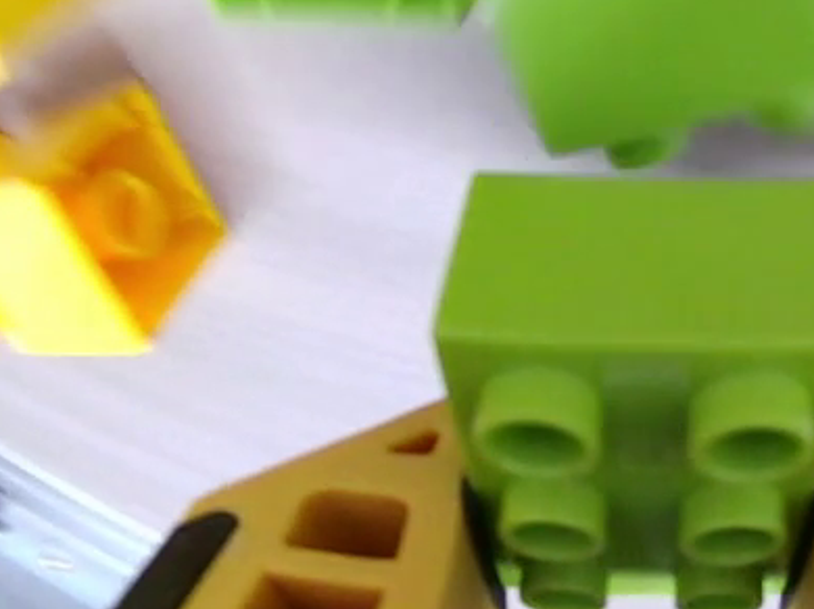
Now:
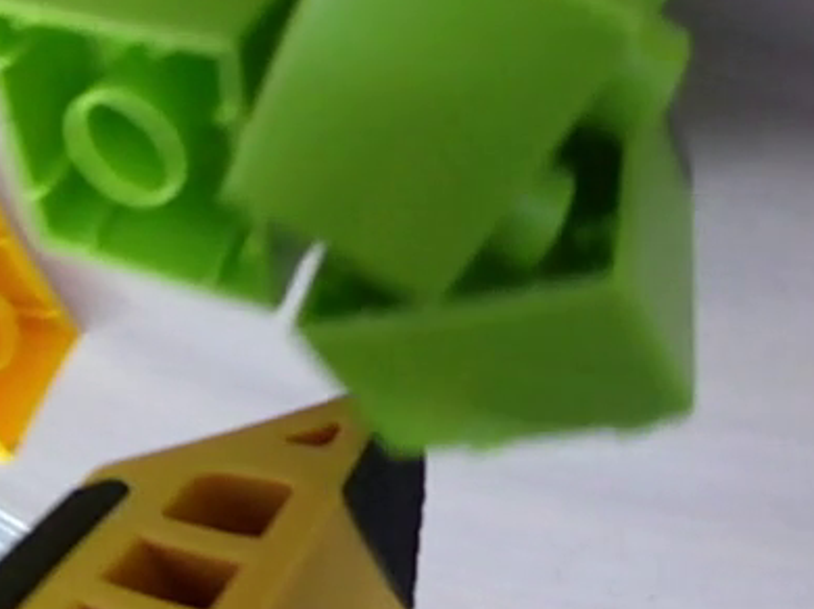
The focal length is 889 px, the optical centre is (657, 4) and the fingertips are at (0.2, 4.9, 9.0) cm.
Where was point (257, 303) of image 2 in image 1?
[441, 17]
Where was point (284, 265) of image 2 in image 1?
out of view
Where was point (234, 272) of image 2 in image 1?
out of view
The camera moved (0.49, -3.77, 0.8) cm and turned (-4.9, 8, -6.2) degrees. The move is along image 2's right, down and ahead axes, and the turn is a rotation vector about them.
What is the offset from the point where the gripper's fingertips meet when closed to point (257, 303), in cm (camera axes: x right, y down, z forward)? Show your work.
Same point in image 1: (441, 17)
Lens distortion: too large to triangulate
Estimated depth ~ 7.6 cm
Right of the camera ~ -3.9 cm
Down from the camera ~ 2.9 cm
Offset = (right, down, depth) - fingertips = (-3.9, 2.9, 7.6) - (0.2, 4.9, 9.0) = (-4.1, -2.0, -1.4) cm
Between the fingers? no
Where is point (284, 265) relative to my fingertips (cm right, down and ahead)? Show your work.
Same point in image 1: out of view, so can't triangulate
Estimated depth ~ 7.8 cm
Right of the camera ~ -3.6 cm
Down from the camera ~ 2.5 cm
Offset = (right, down, depth) - fingertips = (-3.6, 2.5, 7.8) - (0.2, 4.9, 9.0) = (-3.8, -2.4, -1.2) cm
Between the fingers? no
